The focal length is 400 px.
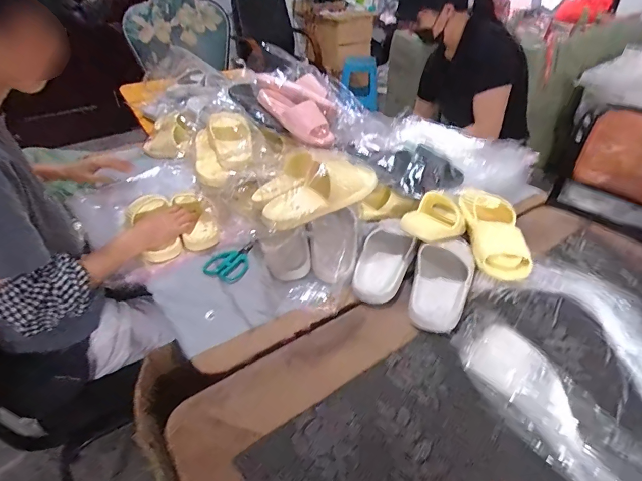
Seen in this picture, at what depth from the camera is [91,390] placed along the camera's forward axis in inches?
33.32

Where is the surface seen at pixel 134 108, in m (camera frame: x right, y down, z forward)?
(-0.689, -0.488, 1.475)

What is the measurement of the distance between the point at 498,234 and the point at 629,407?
0.368m

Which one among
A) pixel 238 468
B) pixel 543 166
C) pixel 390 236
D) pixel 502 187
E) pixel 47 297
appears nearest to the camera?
pixel 238 468

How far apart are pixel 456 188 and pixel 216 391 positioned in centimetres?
69.1

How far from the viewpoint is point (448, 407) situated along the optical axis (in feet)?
1.859

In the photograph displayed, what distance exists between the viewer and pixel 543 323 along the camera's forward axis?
691mm

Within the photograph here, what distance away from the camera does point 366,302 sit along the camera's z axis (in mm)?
733

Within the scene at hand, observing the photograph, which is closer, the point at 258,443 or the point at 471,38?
the point at 258,443

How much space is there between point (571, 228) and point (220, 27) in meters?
1.555

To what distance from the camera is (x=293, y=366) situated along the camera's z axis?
61.1 cm

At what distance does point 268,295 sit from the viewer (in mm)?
745

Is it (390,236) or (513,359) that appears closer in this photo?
(513,359)

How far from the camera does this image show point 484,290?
0.743 metres

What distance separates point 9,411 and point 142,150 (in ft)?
2.617

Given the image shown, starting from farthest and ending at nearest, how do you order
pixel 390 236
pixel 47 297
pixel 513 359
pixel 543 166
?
pixel 543 166
pixel 390 236
pixel 47 297
pixel 513 359

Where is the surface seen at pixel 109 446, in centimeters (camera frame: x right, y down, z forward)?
(-57.1, 55.7, 107.9)

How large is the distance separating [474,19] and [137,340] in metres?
1.341

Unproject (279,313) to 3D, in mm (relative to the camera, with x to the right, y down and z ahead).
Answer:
(-74, 131, 714)

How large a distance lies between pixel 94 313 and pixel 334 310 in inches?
20.34

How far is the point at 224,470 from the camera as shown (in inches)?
19.69

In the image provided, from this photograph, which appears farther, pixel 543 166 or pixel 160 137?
pixel 543 166

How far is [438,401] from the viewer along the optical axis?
1.883 feet
